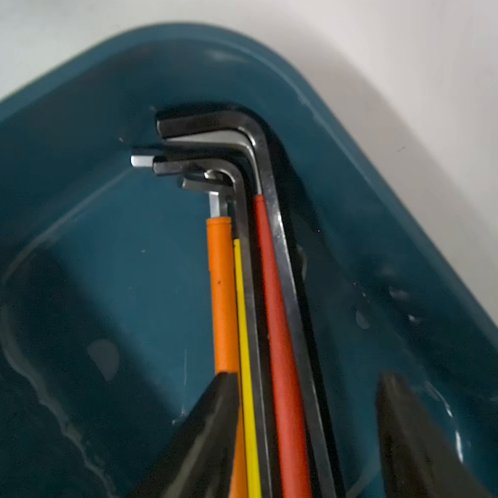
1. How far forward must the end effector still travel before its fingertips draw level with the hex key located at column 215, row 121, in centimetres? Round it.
Approximately 8 centimetres
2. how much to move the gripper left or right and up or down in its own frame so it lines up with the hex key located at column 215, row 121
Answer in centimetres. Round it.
Left by 4 centimetres / up by 5 centimetres
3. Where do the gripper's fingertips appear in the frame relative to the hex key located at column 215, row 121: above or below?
Below
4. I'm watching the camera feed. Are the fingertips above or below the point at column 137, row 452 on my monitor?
Above
